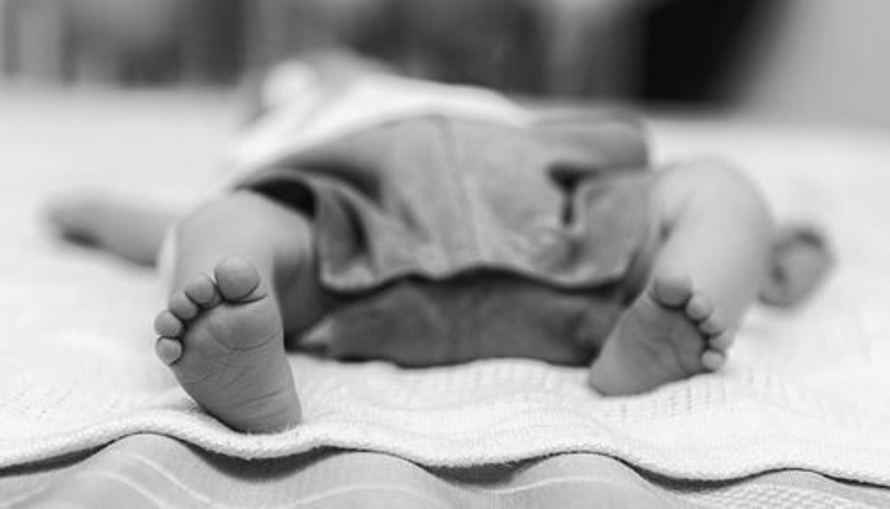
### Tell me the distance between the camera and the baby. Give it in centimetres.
~79.0 centimetres.

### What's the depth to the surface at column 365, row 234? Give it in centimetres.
~81.0 centimetres.

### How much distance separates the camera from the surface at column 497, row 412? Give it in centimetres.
~68.0 centimetres.

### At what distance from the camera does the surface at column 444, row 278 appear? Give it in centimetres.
~77.8 centimetres.

